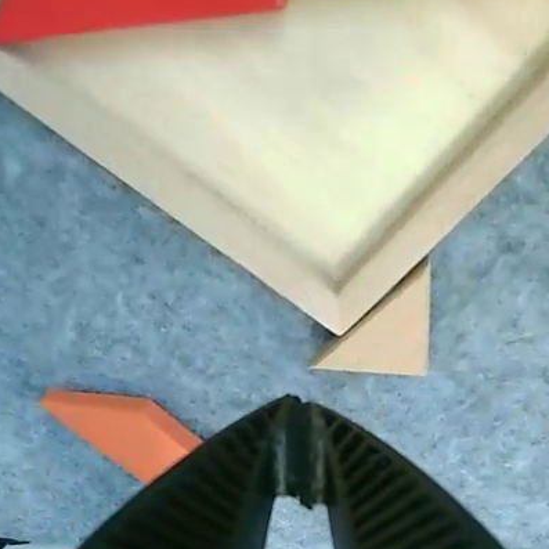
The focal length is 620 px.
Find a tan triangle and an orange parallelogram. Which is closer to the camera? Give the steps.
Tan triangle: at (386, 342), depth ≈ 17.3 cm
Orange parallelogram: at (122, 430), depth ≈ 20.4 cm
Comparison: 17.3 < 20.4
Answer: tan triangle
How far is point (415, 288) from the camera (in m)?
0.164
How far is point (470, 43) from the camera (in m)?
0.138
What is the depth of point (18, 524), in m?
0.248
